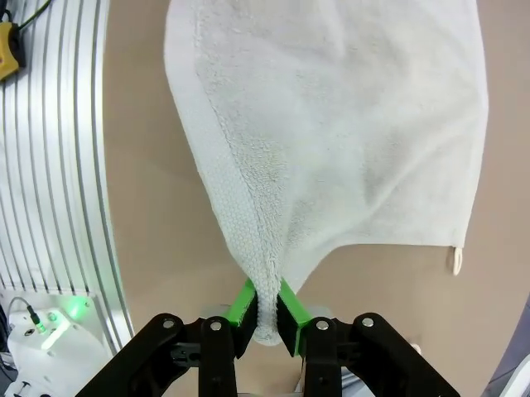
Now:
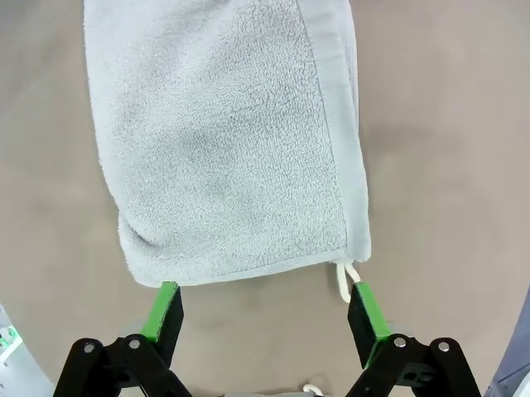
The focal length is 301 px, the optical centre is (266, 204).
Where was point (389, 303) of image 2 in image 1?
[471, 280]
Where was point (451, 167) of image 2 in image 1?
[512, 198]
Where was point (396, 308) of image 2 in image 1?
[472, 284]
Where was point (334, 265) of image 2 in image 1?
[454, 248]
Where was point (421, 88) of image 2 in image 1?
[507, 152]
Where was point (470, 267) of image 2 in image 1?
[509, 262]
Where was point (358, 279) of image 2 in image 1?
[462, 260]
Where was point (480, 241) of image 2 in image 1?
[516, 245]
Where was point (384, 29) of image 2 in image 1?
[499, 115]
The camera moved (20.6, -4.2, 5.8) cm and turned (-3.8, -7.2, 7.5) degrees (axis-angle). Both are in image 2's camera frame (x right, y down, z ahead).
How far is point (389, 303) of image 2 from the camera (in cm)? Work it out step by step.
Match in image 1: (471, 280)
Lens distortion: too large to triangulate
Depth by eye ≈ 22.3 cm
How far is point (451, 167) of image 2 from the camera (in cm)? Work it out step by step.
Match in image 1: (512, 198)
Lens distortion: too large to triangulate
Depth by eye ≈ 18.9 cm
